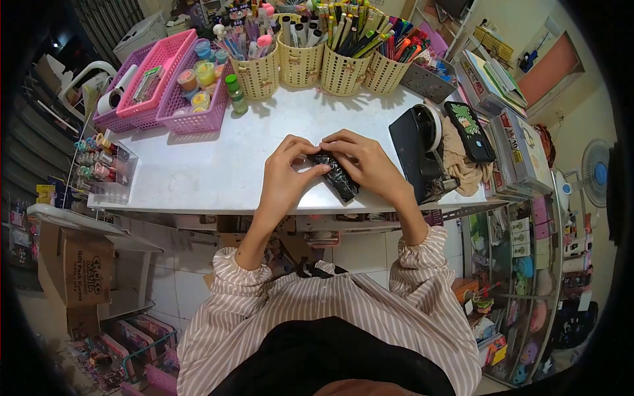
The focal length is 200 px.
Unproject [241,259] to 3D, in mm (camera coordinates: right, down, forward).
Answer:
(-108, 101, 288)

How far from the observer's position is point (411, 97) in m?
0.39

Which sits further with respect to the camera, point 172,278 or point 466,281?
point 466,281

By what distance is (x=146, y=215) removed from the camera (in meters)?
0.58

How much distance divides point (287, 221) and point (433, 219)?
65.1cm

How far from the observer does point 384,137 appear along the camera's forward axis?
351mm

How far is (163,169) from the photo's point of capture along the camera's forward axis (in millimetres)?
301

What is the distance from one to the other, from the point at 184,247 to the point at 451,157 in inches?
41.19

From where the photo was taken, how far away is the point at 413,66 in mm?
324

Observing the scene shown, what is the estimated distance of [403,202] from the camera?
10.55 inches

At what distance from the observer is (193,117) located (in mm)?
277

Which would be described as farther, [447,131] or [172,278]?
[172,278]

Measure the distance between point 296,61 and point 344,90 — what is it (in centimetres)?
10.9

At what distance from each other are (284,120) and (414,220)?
0.892 ft

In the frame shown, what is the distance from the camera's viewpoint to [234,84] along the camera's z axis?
0.905ft

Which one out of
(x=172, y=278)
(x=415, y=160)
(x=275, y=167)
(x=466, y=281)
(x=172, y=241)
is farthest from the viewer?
(x=466, y=281)

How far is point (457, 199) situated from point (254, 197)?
0.38 meters

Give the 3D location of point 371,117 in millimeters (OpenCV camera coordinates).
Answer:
(113, -146, 359)

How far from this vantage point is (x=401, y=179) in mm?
270

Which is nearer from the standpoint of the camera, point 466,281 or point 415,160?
point 415,160

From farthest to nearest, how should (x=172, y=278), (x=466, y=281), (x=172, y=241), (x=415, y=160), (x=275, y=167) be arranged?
1. (x=466, y=281)
2. (x=172, y=278)
3. (x=172, y=241)
4. (x=415, y=160)
5. (x=275, y=167)

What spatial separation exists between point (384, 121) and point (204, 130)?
33.6cm

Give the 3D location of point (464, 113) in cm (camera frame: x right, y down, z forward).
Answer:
(34.8, -18.4, 34.1)
